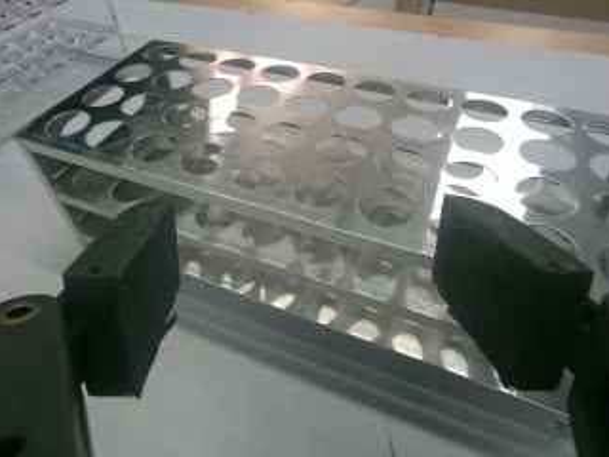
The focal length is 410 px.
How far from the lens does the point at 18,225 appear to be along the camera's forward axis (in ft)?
0.756

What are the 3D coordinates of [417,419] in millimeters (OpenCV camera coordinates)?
(43, 74, 161)

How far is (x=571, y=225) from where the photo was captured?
13.1cm

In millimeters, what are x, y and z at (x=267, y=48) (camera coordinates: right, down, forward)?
(-35, -168, 385)

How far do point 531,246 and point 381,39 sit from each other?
0.364 metres

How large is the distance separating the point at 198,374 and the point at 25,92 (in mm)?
257

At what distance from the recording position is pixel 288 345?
0.182 meters

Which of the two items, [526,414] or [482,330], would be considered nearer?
[482,330]

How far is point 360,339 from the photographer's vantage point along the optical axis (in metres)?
0.168

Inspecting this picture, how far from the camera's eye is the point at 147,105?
181 mm

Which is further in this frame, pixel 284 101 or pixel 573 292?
pixel 284 101

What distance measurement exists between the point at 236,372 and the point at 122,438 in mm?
50

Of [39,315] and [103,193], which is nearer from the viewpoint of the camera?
[39,315]

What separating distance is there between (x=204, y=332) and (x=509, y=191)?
136mm

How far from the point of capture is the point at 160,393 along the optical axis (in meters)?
0.167

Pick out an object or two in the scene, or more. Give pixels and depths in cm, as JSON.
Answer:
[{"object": "metal rack", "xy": [332, 162], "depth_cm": 15.3}]

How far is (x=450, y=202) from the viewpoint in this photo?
9.9cm

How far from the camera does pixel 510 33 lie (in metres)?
0.441
